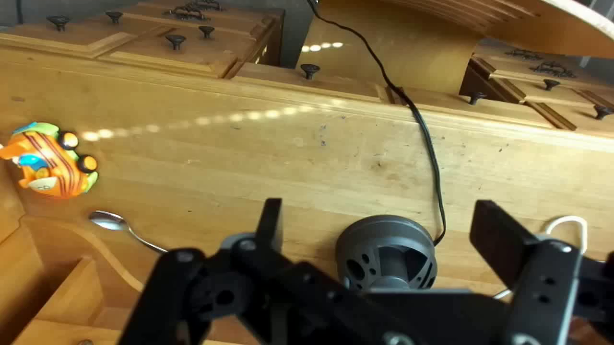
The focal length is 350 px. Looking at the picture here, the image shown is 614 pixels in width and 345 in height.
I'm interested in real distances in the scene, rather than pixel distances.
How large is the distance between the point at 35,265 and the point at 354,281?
23.54 inches

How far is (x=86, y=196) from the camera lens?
0.603 m

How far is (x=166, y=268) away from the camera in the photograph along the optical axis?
0.102 m

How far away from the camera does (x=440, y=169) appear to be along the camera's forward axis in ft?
1.740

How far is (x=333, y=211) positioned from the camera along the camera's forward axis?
586 millimetres

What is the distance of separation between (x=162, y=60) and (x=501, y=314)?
1.777 ft

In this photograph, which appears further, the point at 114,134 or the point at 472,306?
the point at 114,134

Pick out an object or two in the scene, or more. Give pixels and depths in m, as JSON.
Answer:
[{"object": "orange toy car", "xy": [50, 163], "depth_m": 0.509}, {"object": "spoon", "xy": [108, 220], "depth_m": 0.610}]

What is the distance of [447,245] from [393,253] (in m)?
0.112

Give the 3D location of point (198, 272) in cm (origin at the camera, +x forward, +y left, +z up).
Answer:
(10.2, 3.2, -2.9)

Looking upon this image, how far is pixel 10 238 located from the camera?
605mm

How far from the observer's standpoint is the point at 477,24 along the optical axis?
1.961ft

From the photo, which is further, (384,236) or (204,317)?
(384,236)

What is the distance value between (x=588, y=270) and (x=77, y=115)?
60.7 cm

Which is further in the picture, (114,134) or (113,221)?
(113,221)

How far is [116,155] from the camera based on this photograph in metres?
0.555

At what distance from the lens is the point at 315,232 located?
0.615 m

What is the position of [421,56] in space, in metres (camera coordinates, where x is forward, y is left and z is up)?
(0.765, -0.244, 0.255)
